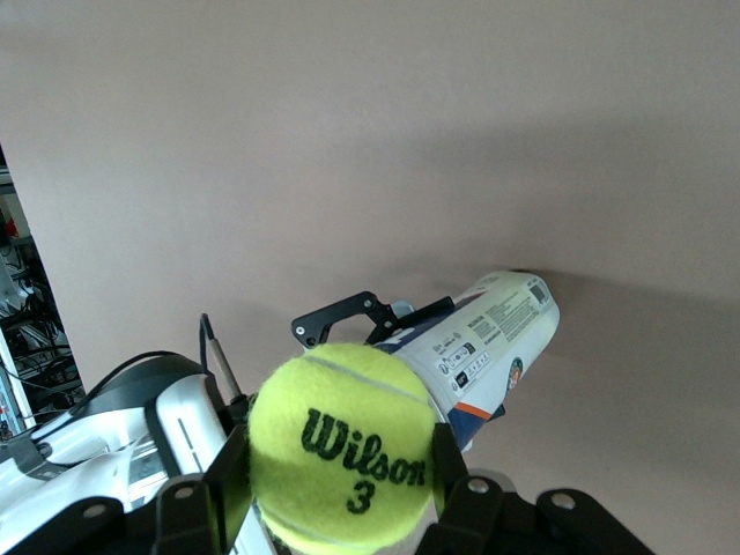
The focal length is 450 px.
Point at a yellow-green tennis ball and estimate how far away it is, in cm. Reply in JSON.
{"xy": [342, 416], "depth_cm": 12.7}
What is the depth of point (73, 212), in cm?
96.7
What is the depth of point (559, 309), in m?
0.362
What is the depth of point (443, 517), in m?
0.098
